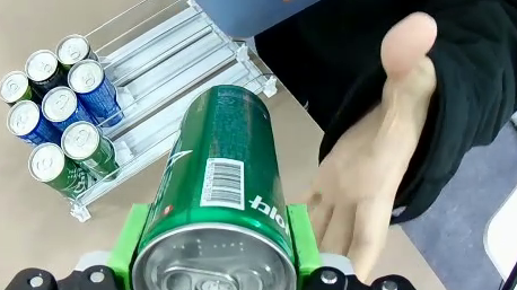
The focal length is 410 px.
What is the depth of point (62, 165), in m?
0.49
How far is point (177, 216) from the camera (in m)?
0.11
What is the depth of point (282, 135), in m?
0.64
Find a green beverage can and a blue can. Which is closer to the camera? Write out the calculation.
Green beverage can: pixel (212, 273), depth ≈ 10.6 cm
Blue can: pixel (89, 81), depth ≈ 53.5 cm
Comparison: 10.6 < 53.5
Answer: green beverage can
